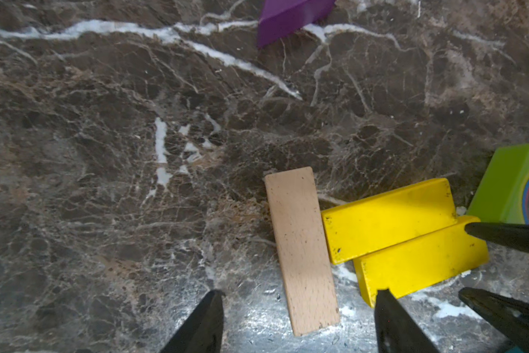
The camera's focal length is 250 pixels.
Is the scuffed yellow building block located at x=369, y=224 inside a full-height crop that spans from the image's right edge to the gripper?
yes

Suppose the scuffed yellow building block located at x=369, y=224 is slid to the right in the camera's view while the gripper stays still. Relative to the gripper, is the scuffed yellow building block located at x=369, y=224 moving toward it or away from it?
away from it

